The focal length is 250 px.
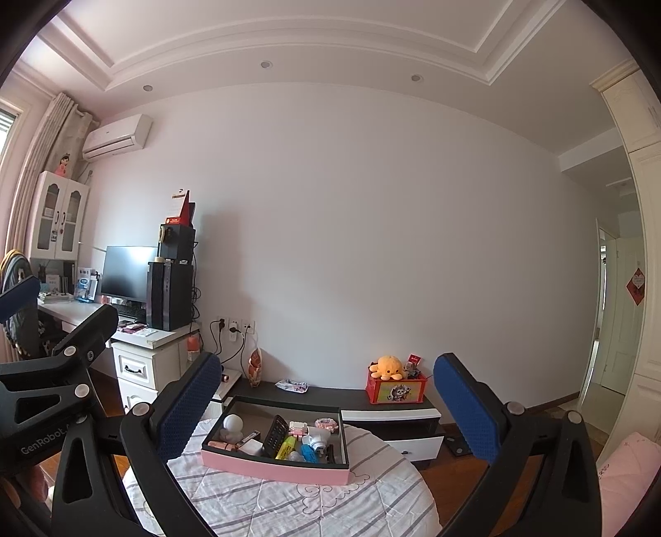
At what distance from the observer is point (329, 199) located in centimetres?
154.8

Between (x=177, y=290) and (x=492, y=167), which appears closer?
(x=177, y=290)

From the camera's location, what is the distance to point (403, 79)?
4.480 ft

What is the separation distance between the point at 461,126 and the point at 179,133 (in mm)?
2272

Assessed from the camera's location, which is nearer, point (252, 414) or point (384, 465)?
point (384, 465)

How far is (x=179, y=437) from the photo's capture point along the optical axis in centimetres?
6.8

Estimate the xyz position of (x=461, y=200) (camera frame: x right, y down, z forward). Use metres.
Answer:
(0.978, -0.592, 1.580)

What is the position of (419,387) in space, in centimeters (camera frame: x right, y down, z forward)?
(55.2, 61.7, 134.0)

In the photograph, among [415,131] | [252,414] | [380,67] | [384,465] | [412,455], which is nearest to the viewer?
[384,465]

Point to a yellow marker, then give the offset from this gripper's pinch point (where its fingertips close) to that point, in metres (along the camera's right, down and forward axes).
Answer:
[287,447], offset (-0.083, 0.316, 0.329)

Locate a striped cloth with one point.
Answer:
(288,504)

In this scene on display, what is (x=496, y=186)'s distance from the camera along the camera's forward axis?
1.59 m

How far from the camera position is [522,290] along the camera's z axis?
1.59 metres

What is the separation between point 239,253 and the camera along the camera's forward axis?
1.53m

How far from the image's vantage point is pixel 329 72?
140.2 centimetres

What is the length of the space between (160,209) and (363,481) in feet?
6.35

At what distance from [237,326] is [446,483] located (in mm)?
1609

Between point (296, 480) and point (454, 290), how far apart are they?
1.55 meters

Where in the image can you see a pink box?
[272, 464]

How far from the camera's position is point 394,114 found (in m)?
1.56

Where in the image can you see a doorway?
(615, 314)
